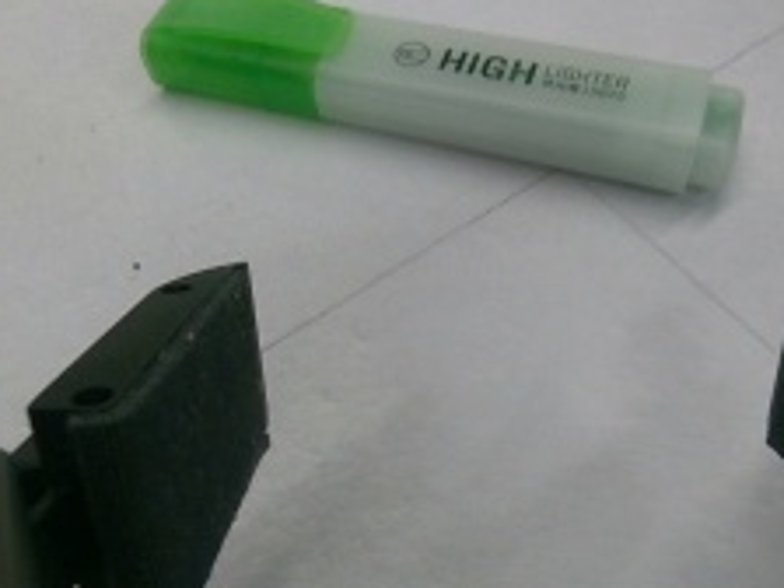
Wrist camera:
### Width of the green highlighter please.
Approx. 22 mm.

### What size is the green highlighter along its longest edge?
Approx. 119 mm.

